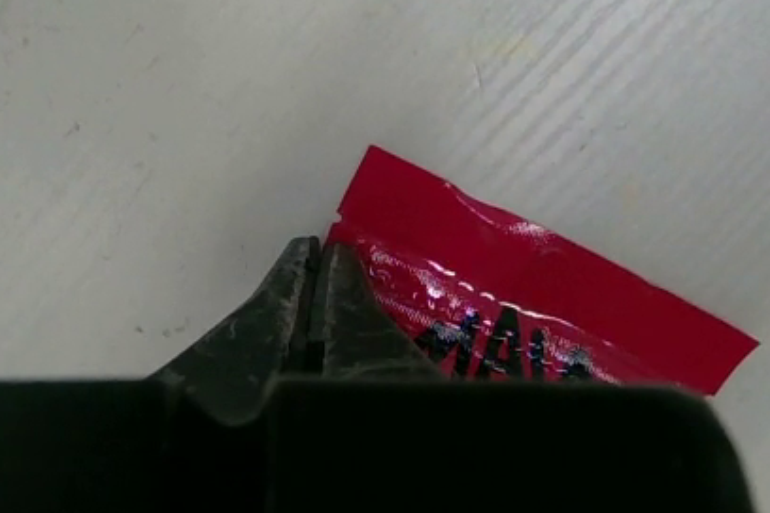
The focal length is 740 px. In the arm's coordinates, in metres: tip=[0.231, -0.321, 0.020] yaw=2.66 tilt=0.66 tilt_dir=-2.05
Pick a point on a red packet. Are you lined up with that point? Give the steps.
Red packet: pixel (493, 293)
Spot straight below the gripper: (325, 257)
Gap right in the image ≈ 0.034 m
Gap up in the image ≈ -0.007 m
Image right, in the arm's axes = (cos(yaw), sin(yaw)) = (cos(2.66), sin(2.66)) = (-0.886, 0.463)
Image up, in the arm's axes = (-sin(yaw), cos(yaw)) = (-0.463, -0.886)
Move = gap right · image right + gap up · image up = 0.034 · (-0.886, 0.463) + (-0.007) · (-0.463, -0.886) = (-0.027, 0.022) m
Goal = tip + move = (0.231, -0.321) + (-0.027, 0.022) = (0.204, -0.299) m
Length of the move = √((-0.027)² + 0.022²) = 0.035 m
Lined up (within 0.02 m)? 0.035 ≥ 0.02, so no
